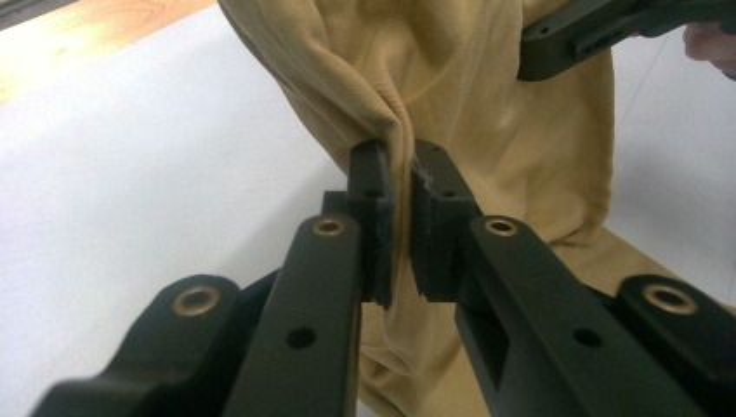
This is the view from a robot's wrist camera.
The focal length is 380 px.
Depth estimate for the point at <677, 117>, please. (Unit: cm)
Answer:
roughly 29.0 centimeters
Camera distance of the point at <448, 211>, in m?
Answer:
roughly 0.080 meters
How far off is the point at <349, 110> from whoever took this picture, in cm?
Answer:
roughly 9.7 centimeters
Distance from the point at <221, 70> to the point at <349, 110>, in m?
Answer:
roughly 0.201 meters
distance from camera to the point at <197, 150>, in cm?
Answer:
roughly 22.2 centimeters
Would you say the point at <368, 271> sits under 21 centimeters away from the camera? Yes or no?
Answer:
yes
